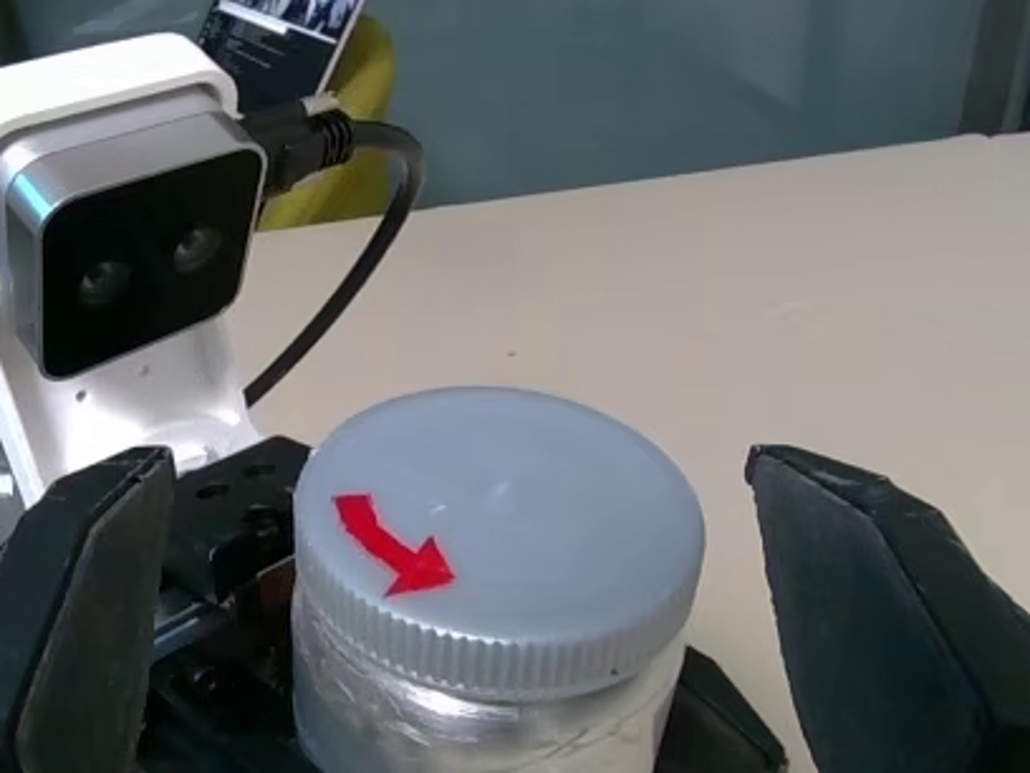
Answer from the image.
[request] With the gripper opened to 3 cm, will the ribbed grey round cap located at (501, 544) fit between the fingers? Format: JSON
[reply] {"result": false}
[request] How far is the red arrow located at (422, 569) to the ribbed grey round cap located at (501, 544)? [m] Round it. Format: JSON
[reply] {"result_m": 0.01}
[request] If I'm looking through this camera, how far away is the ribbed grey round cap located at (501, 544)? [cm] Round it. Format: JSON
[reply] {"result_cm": 12}
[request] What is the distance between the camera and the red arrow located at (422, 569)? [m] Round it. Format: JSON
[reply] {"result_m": 0.12}
